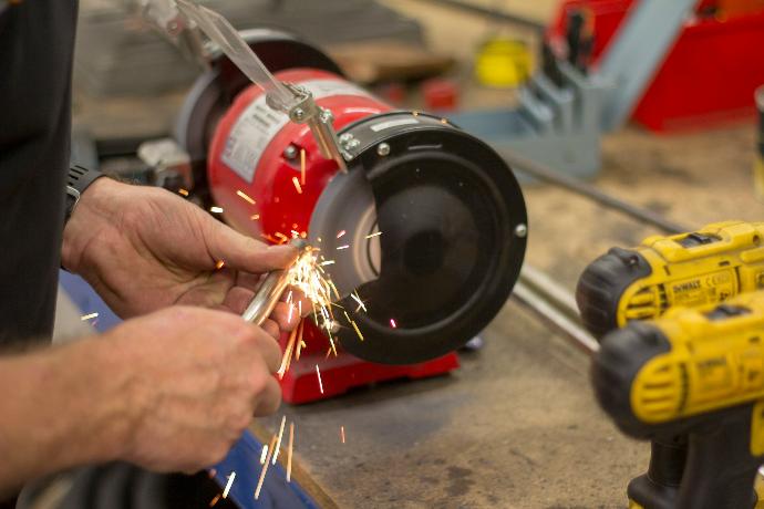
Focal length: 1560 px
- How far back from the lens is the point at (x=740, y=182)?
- 1754 mm
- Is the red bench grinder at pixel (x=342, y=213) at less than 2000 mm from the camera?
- Yes
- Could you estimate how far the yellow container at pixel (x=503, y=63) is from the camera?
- 2236 mm
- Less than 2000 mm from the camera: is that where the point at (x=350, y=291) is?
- Yes
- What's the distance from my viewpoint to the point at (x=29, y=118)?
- 1000 mm
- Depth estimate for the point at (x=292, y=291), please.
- 1135 mm
